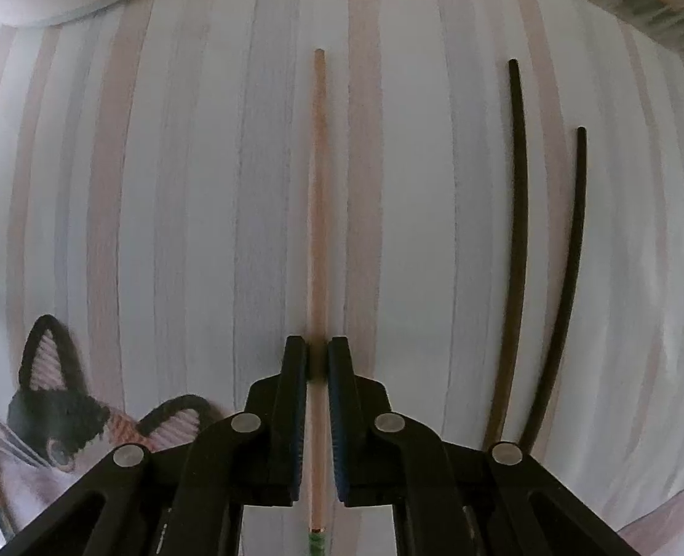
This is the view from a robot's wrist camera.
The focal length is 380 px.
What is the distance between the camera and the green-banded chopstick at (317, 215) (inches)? Somewhere near 5.0 in.
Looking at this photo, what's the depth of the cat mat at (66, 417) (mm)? 122 mm.
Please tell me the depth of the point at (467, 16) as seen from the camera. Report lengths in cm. That's 12.2 cm.
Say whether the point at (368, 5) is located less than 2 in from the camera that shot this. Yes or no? no
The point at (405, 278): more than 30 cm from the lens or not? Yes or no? no
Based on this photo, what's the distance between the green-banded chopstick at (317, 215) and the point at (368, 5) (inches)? It's about 3.3 in.
